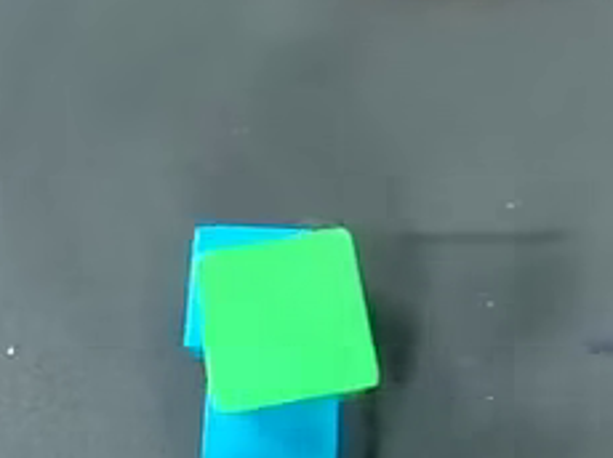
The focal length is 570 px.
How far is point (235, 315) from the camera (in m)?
0.100
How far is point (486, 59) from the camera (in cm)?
18.2
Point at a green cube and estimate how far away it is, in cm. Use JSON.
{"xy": [286, 336], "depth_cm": 9.9}
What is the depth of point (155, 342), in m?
0.159
